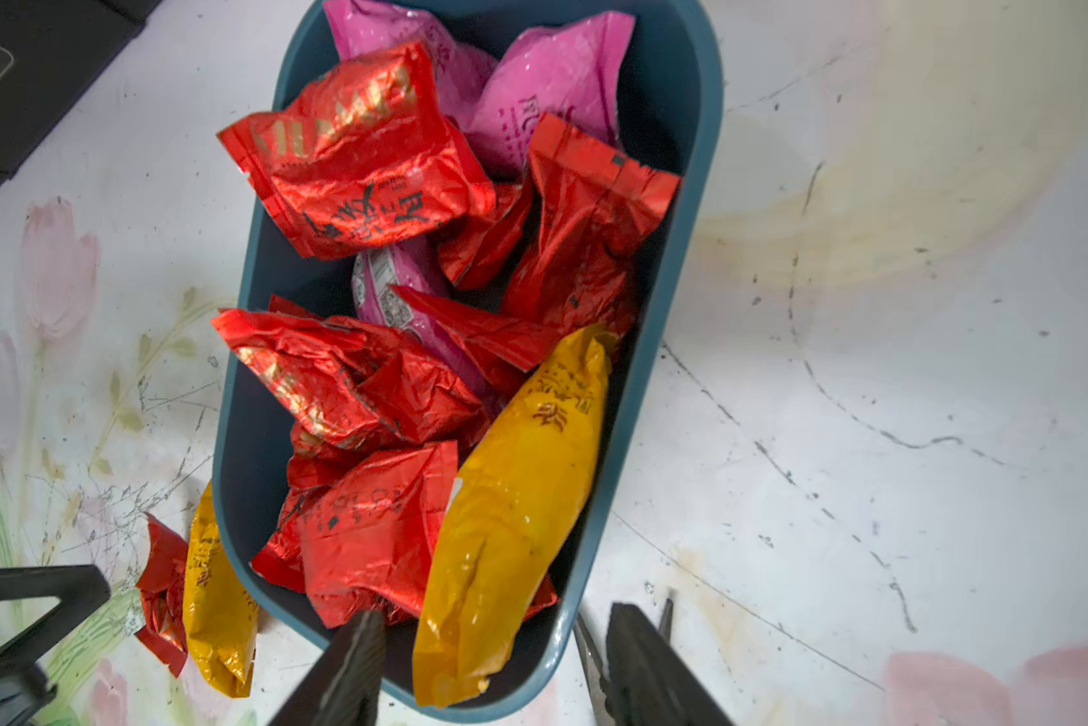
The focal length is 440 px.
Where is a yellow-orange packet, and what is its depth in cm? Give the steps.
Location: (507, 514)
Edges: (458, 489), (565, 541)
Apparent size = √((565 - 458)² + (541 - 489)²) = 119 px
Physical size ≈ 3.2 cm
Depth = focal length · physical size / apparent size = 440 · 3.2 / 119 = 11.8 cm
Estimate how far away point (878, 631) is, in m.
0.17
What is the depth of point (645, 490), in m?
0.19
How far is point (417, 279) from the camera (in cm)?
17.3
